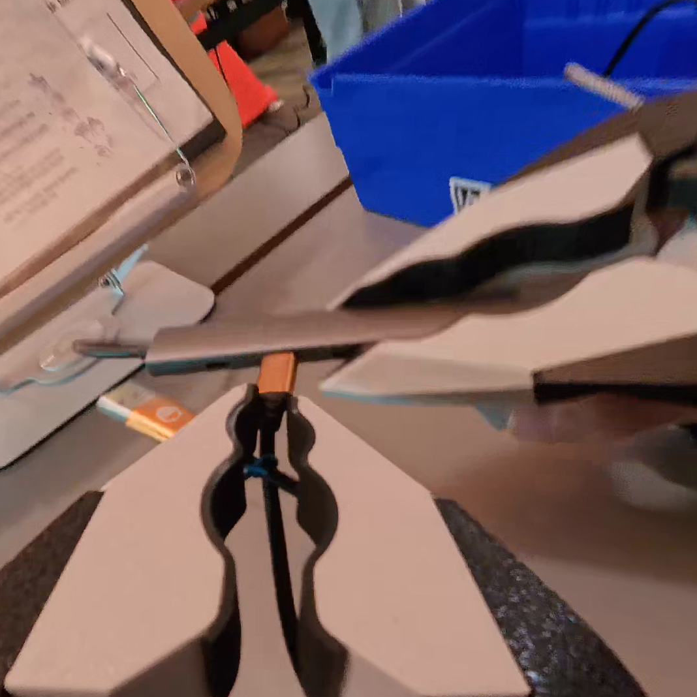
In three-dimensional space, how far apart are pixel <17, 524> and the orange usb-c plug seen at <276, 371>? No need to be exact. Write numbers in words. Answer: Ten inches.
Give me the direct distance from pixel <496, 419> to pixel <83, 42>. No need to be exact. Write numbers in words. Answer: Thirteen inches.
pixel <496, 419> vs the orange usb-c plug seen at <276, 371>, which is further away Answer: Pixel <496, 419>.
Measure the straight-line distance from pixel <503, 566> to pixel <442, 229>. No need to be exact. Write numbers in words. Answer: Five inches.
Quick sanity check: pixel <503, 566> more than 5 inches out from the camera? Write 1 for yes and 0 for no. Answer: 0
